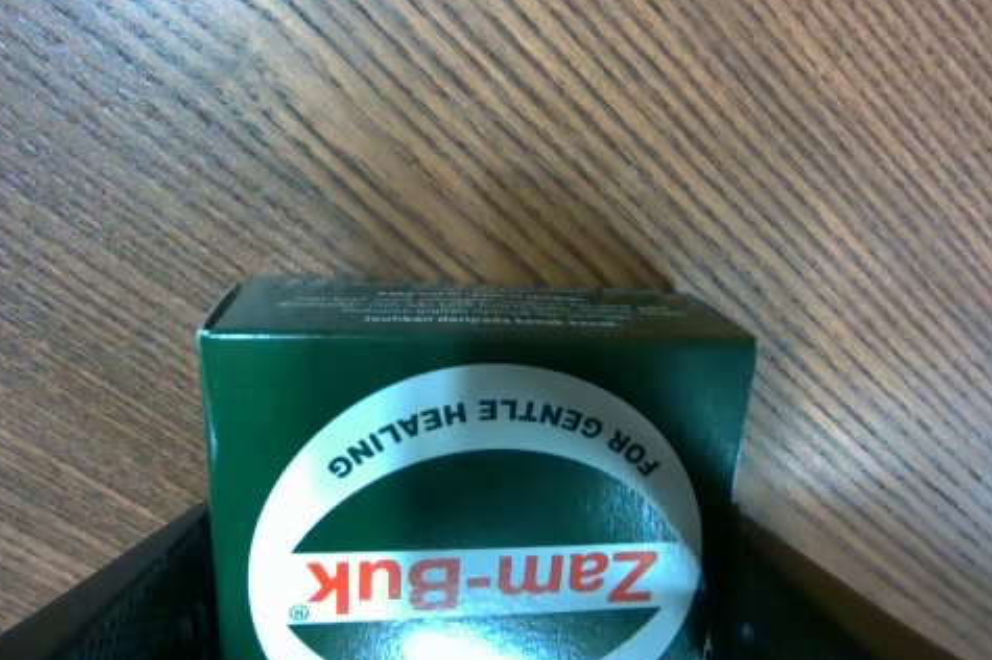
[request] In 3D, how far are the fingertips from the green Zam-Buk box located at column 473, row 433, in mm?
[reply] Around 26 mm, I'd say.
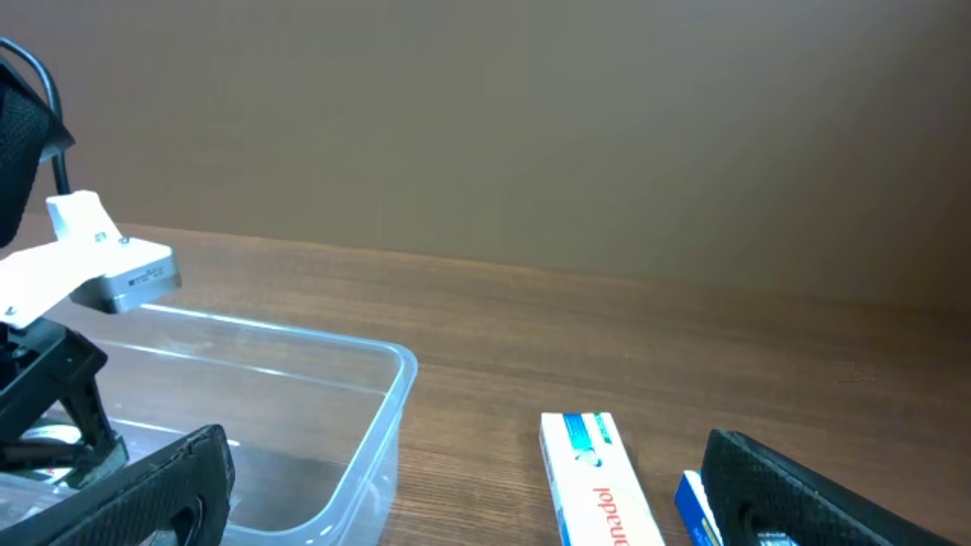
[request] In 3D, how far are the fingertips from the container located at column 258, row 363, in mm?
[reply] Around 246 mm, I'd say.
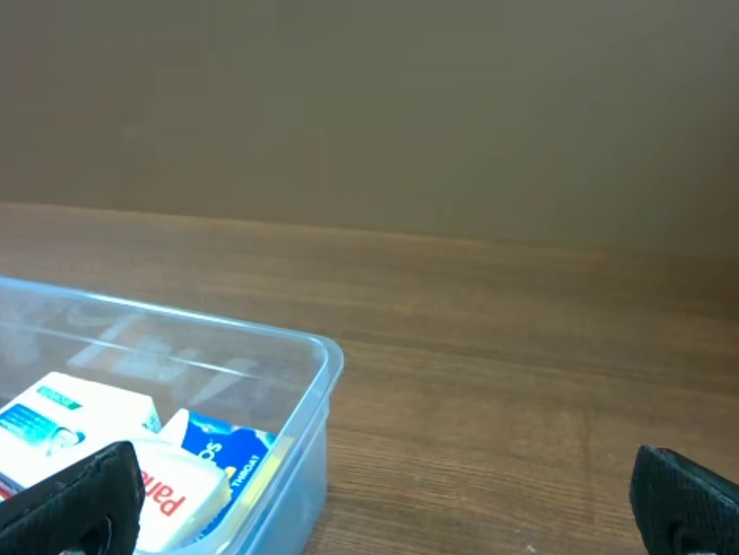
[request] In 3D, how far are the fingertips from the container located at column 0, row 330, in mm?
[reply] Around 355 mm, I'd say.
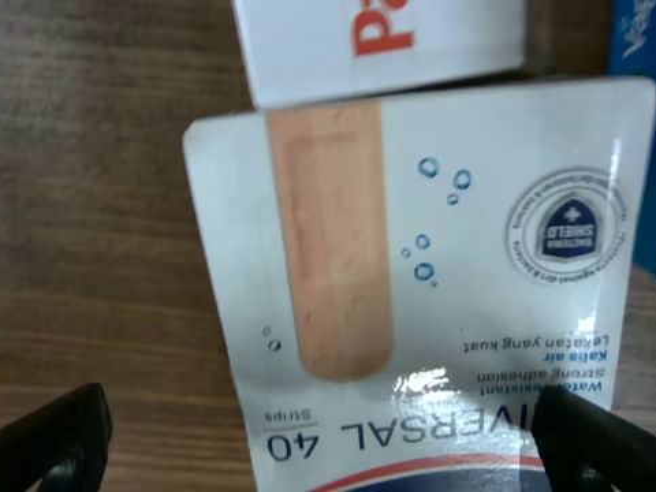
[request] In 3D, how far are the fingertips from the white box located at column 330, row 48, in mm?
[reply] Around 73 mm, I'd say.
